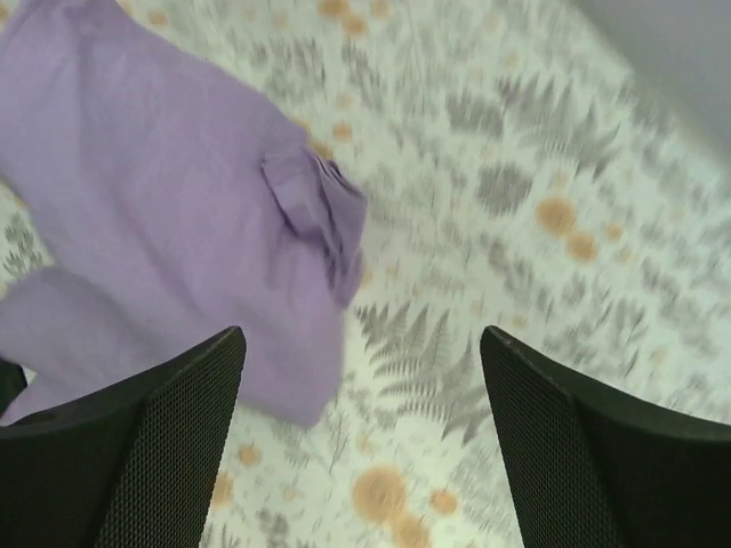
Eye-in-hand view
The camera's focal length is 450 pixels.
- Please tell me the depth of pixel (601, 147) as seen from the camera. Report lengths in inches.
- Estimated at 18.6 inches.
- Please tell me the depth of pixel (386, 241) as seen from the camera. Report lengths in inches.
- Estimated at 17.6 inches.
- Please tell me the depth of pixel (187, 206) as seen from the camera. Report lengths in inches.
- Estimated at 13.4 inches.
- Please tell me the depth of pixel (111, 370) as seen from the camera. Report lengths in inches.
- Estimated at 15.0 inches.
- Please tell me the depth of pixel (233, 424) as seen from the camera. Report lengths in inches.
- Estimated at 15.7 inches.
